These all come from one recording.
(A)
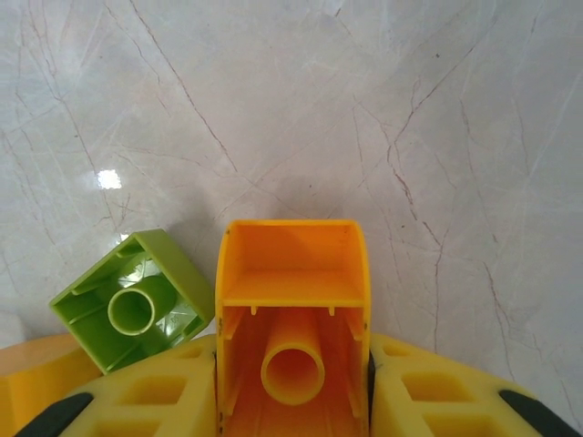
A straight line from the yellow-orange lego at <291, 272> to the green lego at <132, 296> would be 4.6 cm long.
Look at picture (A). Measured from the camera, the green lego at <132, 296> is 10.1 cm away.
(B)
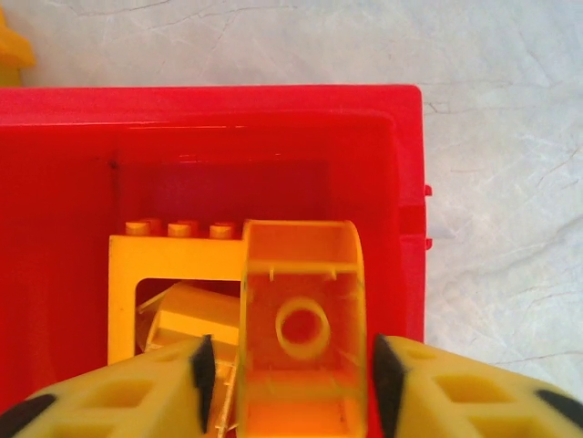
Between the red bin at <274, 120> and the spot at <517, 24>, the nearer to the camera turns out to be the red bin at <274, 120>.
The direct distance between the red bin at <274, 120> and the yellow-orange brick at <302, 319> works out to 5.7 cm.
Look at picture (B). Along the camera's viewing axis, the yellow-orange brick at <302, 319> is 10.5 cm out.
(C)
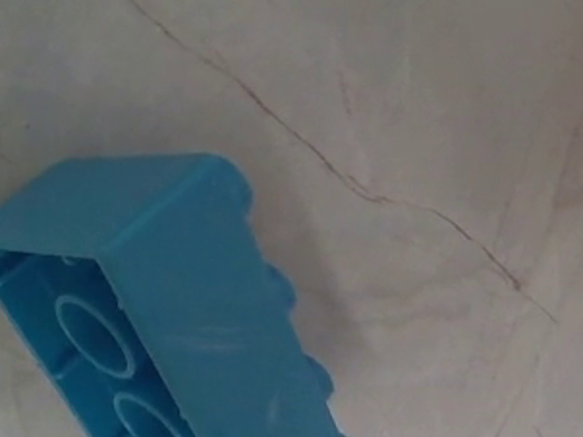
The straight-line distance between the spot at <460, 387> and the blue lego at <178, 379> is 8.0 cm.
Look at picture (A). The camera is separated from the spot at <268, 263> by 10.0 cm.
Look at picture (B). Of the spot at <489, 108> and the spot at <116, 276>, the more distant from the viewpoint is the spot at <489, 108>.
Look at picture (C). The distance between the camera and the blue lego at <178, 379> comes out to 8.0 cm.
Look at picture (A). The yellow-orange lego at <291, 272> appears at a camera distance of 9.8 cm.
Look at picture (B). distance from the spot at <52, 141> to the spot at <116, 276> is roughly 5.2 cm
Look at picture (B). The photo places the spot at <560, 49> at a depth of 17.2 cm.
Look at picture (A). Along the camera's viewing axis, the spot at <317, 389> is 8.0 cm out.
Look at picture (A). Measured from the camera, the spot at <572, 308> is 11.5 cm away.
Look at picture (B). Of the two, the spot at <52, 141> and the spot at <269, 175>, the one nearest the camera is the spot at <52, 141>.
